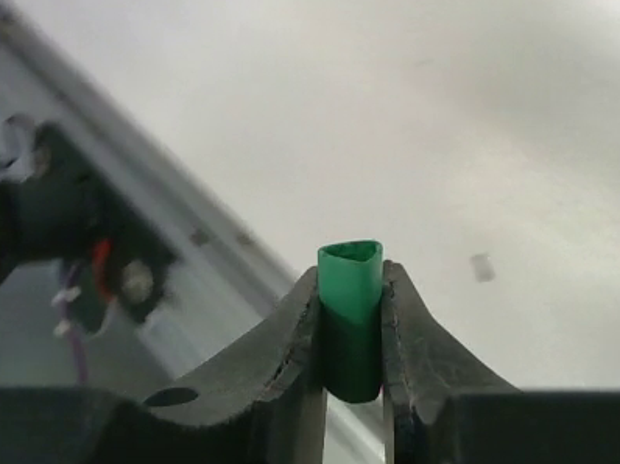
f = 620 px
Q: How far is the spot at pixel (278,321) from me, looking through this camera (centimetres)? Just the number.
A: 10.8
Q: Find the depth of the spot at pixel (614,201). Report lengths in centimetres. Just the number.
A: 20.3
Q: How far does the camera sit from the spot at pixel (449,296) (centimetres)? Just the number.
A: 25.7
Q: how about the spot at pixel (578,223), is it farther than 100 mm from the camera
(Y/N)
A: Y.
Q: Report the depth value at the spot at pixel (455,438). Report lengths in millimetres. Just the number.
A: 34
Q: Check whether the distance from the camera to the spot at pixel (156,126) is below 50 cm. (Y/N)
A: Y.
